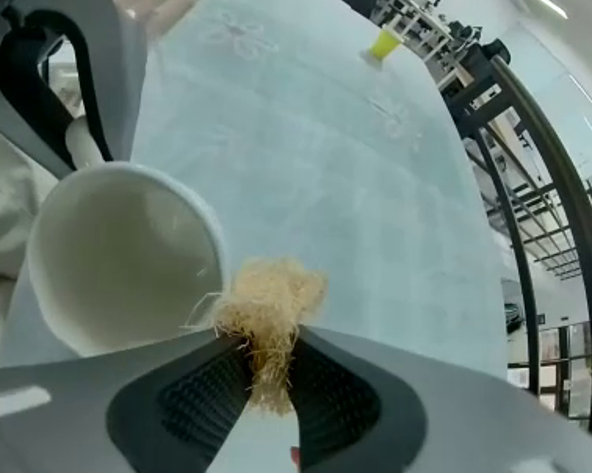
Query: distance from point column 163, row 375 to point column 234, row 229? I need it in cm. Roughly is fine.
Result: Close to 16 cm.
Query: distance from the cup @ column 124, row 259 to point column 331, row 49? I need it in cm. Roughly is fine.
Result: Close to 57 cm.
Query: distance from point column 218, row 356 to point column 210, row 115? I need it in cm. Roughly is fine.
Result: Close to 25 cm.
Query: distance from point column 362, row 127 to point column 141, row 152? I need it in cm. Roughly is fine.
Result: Close to 34 cm.
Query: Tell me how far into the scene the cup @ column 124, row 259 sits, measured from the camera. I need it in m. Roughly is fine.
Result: Estimated at 0.10 m.
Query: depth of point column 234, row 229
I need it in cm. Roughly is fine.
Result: Around 22 cm.
